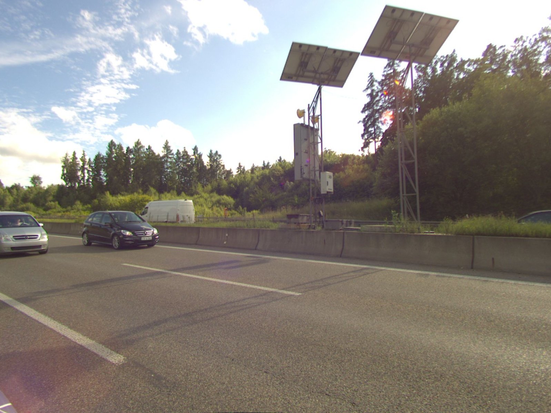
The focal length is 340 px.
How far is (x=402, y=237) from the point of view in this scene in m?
10.1

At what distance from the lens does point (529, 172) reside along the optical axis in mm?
27856

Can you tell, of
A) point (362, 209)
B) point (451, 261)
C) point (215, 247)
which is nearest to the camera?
point (451, 261)

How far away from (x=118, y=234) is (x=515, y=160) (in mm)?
30515

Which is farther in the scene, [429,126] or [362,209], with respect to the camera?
[362,209]

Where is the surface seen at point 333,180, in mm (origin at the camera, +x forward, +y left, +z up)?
(12757, -2083, 940)

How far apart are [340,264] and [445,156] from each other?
23422mm

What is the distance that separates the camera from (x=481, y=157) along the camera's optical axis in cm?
2792

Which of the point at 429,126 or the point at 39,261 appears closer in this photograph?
the point at 39,261

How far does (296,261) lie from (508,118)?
75.1 feet

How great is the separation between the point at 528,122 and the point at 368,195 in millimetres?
18191

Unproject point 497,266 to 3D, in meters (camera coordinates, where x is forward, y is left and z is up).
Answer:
(8.62, -5.25, -1.39)

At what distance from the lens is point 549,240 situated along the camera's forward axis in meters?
8.23

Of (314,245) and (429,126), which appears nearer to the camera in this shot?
(314,245)

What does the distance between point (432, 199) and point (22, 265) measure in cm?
2914

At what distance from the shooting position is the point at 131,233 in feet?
48.8

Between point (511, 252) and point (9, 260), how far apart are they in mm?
14592

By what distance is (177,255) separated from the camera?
11.8 meters

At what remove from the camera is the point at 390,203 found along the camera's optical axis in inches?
1361

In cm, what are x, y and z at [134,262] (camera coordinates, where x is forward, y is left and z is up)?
(1024, 432, -166)

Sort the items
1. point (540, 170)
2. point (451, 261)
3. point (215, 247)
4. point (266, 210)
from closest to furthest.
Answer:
point (451, 261) → point (215, 247) → point (540, 170) → point (266, 210)

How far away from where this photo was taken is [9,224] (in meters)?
13.8

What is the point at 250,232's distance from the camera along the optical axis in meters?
13.4
